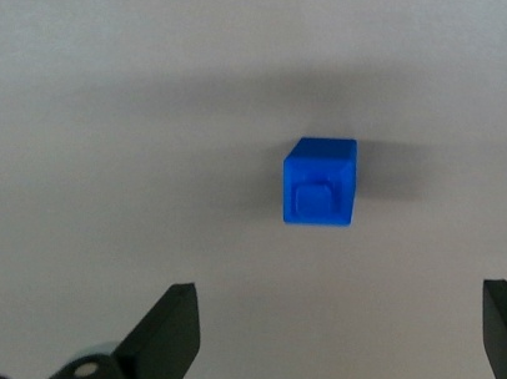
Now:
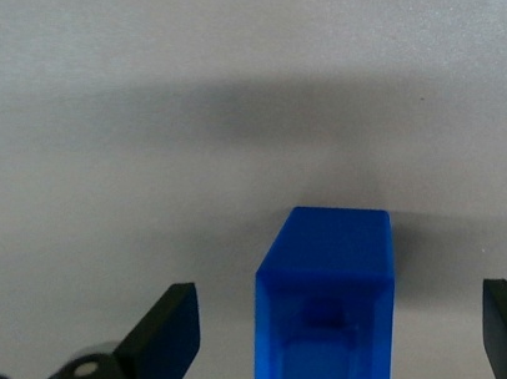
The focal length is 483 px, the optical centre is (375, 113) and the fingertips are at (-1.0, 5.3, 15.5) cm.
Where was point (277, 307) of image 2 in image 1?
[295, 175]
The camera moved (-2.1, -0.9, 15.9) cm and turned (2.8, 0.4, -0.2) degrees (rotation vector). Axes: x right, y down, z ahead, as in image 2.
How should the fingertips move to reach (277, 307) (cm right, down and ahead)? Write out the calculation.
Same point in image 1: (295, 175)
Lens distortion: small
Without the rotation = (295, 175) rotated by (-2.8, -0.4, 0.2) degrees = (291, 199)
Shift in y = 199 − 307 = -108 px
Pixels from centre = 199 − 113 = 86 px
Depth = (focal length × move down − pixels from centre × move ahead) ÷ shift = (483 × (-0.9) − 86 × 15.9) ÷ (-108) = (-434.7 − 1367.4) ÷ (-108) = -1802.1 ÷ (-108) = 16.7 cm
Right of the camera = (x − centre x) × depth ÷ focal length = (277 − 375) × 16.7 ÷ 483 = -3.4 cm
Down from the camera = (y − centre y) × depth ÷ focal length = (307 − 113) × 16.7 ÷ 483 = 6.7 cm
Offset = (right, down, depth) − fingertips = (-3.4, 6.7, 16.7) − (-1.0, 5.3, 15.5) = (-2.4, 1.4, 1.2) cm
Between the fingers? maybe
